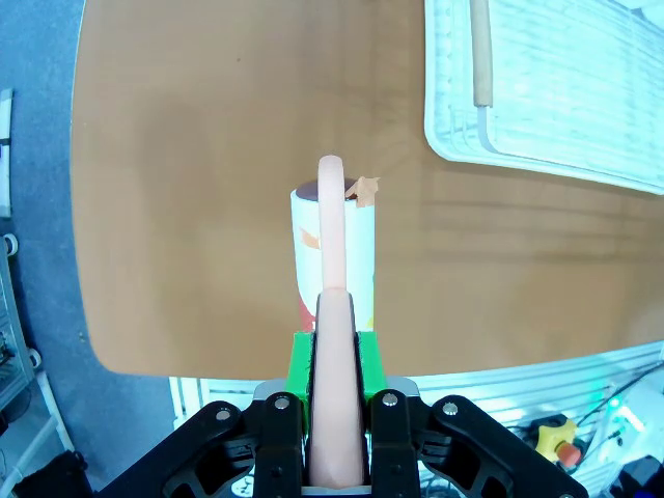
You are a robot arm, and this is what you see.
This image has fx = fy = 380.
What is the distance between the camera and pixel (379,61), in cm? Maybe 33.8 centimeters.
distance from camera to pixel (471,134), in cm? Estimated at 36.2 centimeters.
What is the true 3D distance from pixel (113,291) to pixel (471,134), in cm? Around 41.9 centimeters.
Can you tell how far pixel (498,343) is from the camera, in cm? Pixel (498,343) sits about 42.0 centimeters away.
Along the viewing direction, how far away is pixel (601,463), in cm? Roughly 64.1 centimeters from the viewpoint.
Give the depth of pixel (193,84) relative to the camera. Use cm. The depth is 32.6 centimeters.
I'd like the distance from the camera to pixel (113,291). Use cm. Its depth is about 36.4 centimeters.
